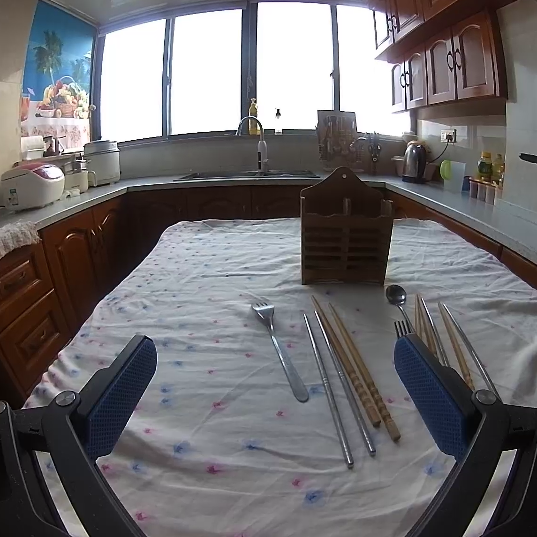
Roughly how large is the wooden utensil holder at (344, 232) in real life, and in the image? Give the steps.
Real span ≈ 19.7 cm
Opposite edges: (346, 166), (346, 283)
Span in pixels = 283 - 166 = 117 px
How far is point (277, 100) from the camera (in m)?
1.973
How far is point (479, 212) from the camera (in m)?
0.820
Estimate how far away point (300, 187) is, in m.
1.480
